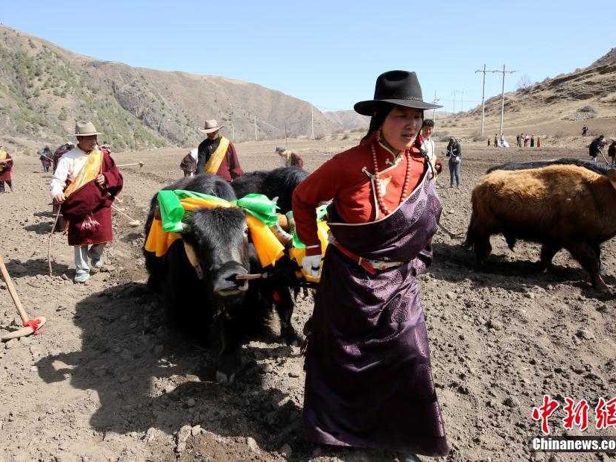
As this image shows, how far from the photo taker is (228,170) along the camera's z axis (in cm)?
662

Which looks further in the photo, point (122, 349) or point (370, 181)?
point (122, 349)

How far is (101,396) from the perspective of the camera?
11.3 ft

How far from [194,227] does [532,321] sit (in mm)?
3703

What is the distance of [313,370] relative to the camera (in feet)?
9.05

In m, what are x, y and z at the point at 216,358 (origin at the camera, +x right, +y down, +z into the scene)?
(-0.80, 1.11, 3.88)

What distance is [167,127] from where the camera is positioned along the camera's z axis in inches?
3137

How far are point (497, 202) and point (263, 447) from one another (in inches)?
208

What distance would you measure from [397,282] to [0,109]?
188ft

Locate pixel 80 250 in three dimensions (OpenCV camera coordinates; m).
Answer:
(-2.95, 0.26, 5.81)

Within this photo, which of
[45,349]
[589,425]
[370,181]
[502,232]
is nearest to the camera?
[370,181]

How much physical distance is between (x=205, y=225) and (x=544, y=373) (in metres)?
3.12

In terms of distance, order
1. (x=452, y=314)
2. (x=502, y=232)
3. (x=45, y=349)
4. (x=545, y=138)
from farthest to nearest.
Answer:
(x=545, y=138) → (x=502, y=232) → (x=452, y=314) → (x=45, y=349)

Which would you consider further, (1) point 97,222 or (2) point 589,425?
(1) point 97,222

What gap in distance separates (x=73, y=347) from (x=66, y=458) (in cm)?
164

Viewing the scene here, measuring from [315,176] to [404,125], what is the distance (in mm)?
568

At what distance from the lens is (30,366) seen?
3838 mm

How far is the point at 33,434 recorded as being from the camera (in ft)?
9.80

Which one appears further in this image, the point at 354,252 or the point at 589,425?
the point at 589,425

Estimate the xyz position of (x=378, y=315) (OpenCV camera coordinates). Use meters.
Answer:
(0.41, 0.49, 2.57)

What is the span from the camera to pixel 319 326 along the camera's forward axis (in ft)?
8.93

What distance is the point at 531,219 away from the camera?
6.39m

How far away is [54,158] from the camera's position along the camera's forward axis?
1166 cm
